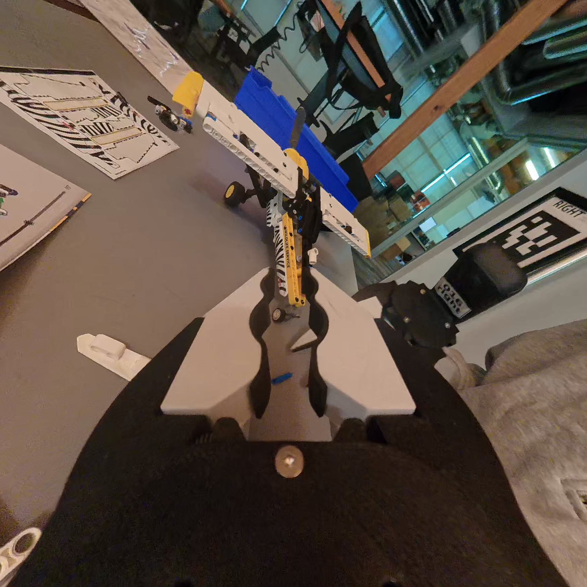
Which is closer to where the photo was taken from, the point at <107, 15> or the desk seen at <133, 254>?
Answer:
desk seen at <133, 254>
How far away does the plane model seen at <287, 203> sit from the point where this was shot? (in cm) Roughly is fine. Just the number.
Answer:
27
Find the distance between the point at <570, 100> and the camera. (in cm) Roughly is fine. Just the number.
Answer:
270
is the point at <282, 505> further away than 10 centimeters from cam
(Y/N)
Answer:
N
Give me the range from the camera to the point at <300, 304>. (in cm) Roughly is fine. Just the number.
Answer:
24
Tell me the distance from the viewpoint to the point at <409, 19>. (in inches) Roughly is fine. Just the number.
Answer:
178
